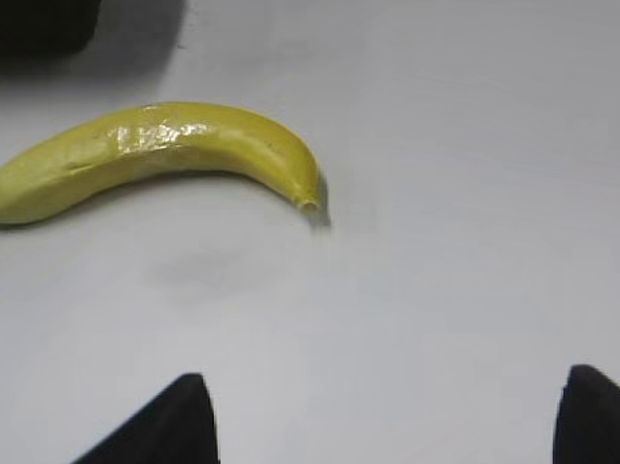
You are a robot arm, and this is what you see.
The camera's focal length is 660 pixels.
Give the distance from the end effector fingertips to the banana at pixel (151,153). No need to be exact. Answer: 11 inches
